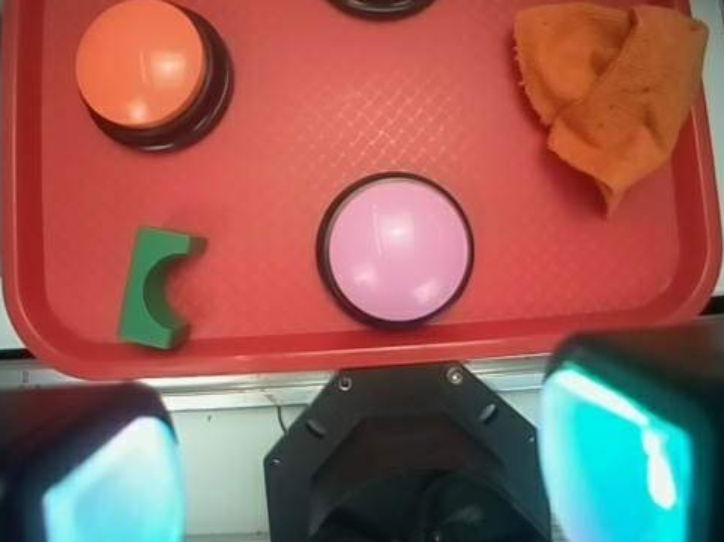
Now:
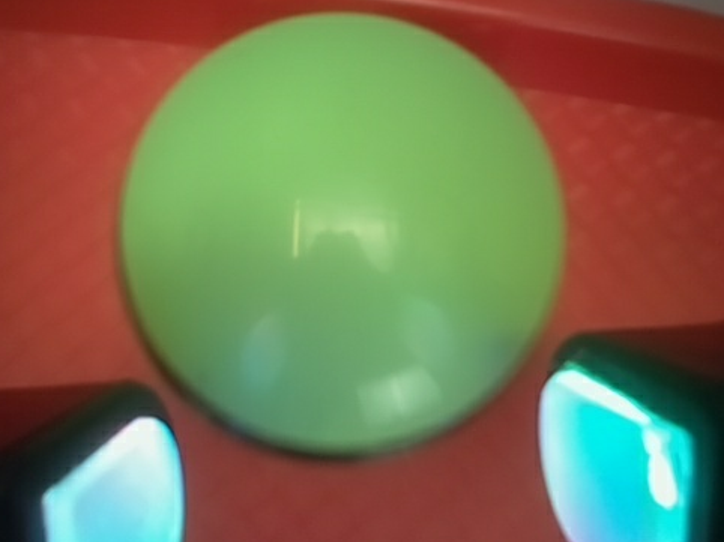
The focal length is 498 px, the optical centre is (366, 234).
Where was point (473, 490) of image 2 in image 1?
[449, 32]
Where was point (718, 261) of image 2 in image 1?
out of view
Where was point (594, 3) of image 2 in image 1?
out of view
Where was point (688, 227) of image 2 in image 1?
out of view
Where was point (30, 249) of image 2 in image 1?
out of view
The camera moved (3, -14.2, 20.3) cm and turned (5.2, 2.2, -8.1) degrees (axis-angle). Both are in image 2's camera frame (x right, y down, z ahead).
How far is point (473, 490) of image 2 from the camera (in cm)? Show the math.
Match in image 1: (449, 32)
Lens distortion: small
Corrected for the turn = (449, 32) rotated by (-5.2, -2.2, 8.1) degrees = (451, 96)
Parallax in y = 96 - 490 = -394 px
Pixels from centre = 96 - 234 = -138 px
Depth = (focal length · move down - pixels from centre · move ahead) / parallax = (498 · (-14.2) - (-138) · 20.3) / (-394) = (-7071.6 - (-2801.4)) / (-394) = -4270.2 / (-394) = 10.8 cm
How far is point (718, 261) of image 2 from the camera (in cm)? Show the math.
Match in image 1: out of view, so can't triangulate
Estimated depth ≈ 11.6 cm
